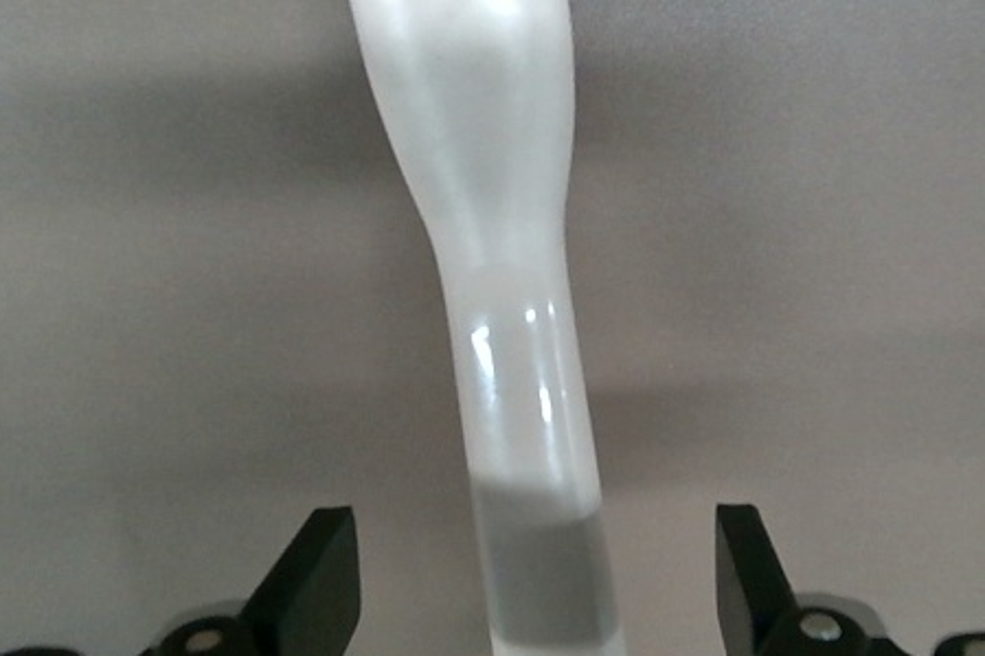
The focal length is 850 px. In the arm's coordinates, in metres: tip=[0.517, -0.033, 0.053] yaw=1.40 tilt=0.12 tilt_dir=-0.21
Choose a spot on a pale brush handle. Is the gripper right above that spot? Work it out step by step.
Pale brush handle: pixel (521, 450)
Going straight down, the gripper lands at: (535, 540)
Offset right in the picture ≈ -0.002 m
Offset up in the picture ≈ 0.022 m
Picture right, in the arm's axes = (cos(yaw), sin(yaw)) = (cos(1.40), sin(1.40)) = (0.170, 0.985)
Picture up, in the arm's axes = (-sin(yaw), cos(yaw)) = (-0.985, 0.170)
Move = offset right * picture right + offset up * picture up = -0.002 * (0.170, 0.985) + 0.022 * (-0.985, 0.170) = (-0.022, 0.002) m
New position = tip + move = (0.517, -0.033) + (-0.022, 0.002) = (0.495, -0.031) m
Distance to move = sqrt((-0.022)^2 + 0.002^2) = 0.022 m
Lined up (within 0.02 m)? 0.022 >= 0.02, so no
